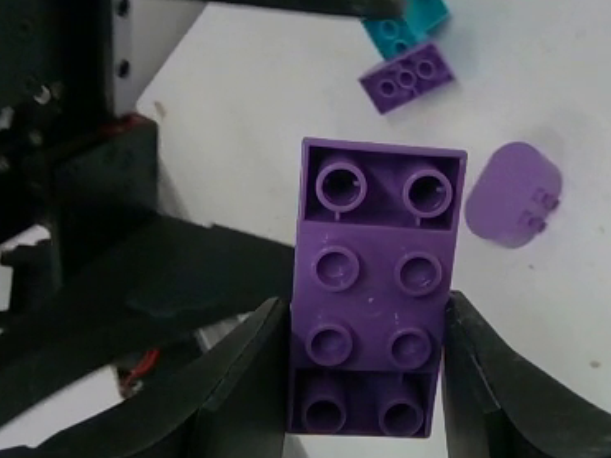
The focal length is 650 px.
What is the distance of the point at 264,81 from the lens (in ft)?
1.978

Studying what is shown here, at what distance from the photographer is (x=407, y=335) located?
13.0 centimetres

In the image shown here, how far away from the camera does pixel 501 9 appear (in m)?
0.444

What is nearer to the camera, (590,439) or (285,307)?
(590,439)

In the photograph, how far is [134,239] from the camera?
0.766 ft

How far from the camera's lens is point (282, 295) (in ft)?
0.697

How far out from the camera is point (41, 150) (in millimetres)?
202

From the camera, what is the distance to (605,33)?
15.23 inches

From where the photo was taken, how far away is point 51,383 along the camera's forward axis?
0.196 meters

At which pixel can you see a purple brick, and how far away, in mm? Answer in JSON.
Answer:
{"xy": [368, 252], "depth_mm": 127}

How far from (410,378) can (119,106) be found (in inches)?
5.49

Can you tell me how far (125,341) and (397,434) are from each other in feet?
0.335

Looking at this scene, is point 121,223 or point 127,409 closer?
point 127,409

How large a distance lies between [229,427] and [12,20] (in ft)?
0.417

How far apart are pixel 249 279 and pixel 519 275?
9.05 inches

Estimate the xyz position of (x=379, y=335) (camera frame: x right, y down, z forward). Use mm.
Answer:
(15, 21, 131)

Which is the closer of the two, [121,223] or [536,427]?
[536,427]

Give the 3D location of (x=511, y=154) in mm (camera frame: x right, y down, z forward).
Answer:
(124, -45, 379)
